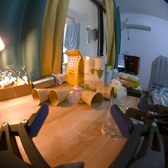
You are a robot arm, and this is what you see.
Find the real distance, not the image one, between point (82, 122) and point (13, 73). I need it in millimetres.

513 millimetres

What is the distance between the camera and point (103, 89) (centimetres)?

40.0 centimetres

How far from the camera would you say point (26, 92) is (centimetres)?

37.8 centimetres

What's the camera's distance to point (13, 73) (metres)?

0.367 metres

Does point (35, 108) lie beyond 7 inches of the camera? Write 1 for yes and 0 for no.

1

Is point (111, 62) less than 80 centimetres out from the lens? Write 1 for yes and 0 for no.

0

